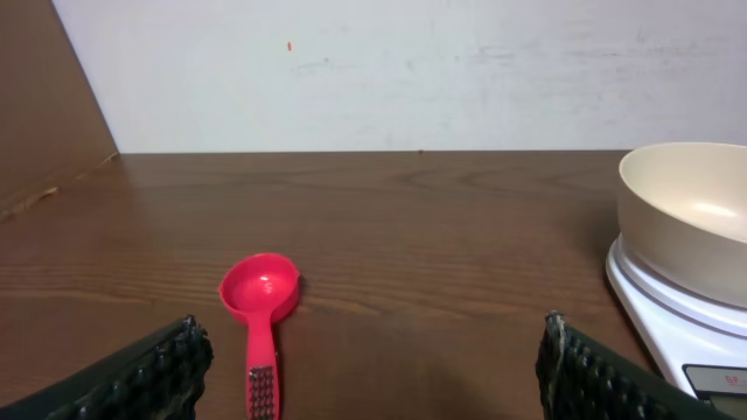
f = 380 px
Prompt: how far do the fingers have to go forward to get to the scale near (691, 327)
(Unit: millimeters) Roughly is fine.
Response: 131

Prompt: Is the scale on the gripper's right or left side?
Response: right

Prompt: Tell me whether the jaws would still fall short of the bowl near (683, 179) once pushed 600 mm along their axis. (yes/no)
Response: No

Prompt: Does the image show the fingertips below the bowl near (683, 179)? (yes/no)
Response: Yes

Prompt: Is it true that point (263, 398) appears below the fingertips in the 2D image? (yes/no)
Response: Yes

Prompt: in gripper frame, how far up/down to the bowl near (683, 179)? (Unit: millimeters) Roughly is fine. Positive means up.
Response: -52

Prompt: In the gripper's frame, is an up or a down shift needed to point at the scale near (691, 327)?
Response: down

